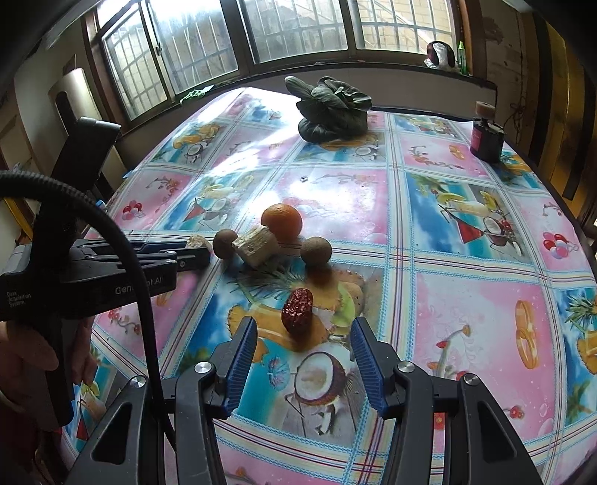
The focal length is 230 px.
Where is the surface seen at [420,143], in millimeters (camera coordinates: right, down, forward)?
(191, -195, 293)

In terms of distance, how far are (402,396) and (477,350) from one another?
0.09 metres

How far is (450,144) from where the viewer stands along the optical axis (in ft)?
0.93

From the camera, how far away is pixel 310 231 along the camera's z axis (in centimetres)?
20.1

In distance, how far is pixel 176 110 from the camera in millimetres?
1119

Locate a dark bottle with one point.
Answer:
(486, 138)

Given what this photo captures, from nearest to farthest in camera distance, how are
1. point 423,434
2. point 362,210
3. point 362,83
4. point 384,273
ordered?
point 423,434
point 384,273
point 362,210
point 362,83

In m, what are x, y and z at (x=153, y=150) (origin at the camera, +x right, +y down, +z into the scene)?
(-0.321, -0.250, 0.379)

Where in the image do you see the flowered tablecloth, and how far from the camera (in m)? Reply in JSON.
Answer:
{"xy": [466, 299], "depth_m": 0.132}

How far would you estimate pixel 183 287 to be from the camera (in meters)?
0.19

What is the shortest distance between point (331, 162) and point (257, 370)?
25.9 cm

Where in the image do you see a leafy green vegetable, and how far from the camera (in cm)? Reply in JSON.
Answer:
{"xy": [332, 110], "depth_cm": 30.3}

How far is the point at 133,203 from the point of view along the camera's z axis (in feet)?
1.03

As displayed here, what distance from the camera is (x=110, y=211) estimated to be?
0.31 m

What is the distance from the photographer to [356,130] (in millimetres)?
324

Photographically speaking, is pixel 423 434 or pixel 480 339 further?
pixel 480 339

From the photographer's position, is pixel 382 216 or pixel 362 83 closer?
pixel 382 216

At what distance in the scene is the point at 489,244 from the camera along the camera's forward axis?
0.15m

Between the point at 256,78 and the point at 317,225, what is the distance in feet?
4.18

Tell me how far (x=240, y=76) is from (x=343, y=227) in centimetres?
144.2

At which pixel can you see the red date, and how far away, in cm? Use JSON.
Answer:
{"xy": [297, 310], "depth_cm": 14.0}
